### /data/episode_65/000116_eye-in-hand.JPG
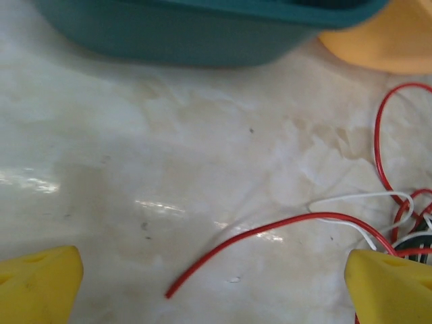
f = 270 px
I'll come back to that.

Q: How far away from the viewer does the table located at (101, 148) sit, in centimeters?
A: approx. 12.4 cm
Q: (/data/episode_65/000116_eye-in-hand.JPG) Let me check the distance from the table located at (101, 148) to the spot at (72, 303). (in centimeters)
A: approx. 6.5 cm
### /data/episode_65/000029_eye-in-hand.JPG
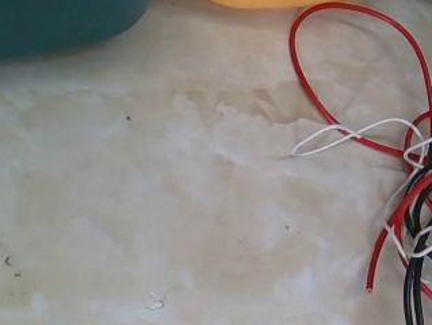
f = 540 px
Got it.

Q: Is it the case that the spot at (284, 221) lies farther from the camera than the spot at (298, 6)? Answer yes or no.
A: no
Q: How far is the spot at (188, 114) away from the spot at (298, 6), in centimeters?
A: approx. 9.9 cm
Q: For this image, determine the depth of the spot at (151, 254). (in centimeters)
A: approx. 22.2 cm
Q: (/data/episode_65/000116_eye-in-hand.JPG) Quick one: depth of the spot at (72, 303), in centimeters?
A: approx. 9.1 cm
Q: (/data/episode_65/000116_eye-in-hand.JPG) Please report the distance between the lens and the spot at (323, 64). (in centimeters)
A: approx. 18.3 cm
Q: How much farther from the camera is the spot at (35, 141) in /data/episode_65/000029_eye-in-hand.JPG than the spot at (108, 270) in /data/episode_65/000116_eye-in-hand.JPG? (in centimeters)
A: 10.5 cm
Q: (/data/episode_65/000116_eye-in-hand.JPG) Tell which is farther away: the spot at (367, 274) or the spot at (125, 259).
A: the spot at (125, 259)
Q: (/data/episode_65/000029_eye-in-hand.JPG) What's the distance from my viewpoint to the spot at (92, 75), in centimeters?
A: approx. 24.7 cm
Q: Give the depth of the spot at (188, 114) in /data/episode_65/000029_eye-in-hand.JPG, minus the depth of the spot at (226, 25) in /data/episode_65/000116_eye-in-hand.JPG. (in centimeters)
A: 16.7 cm
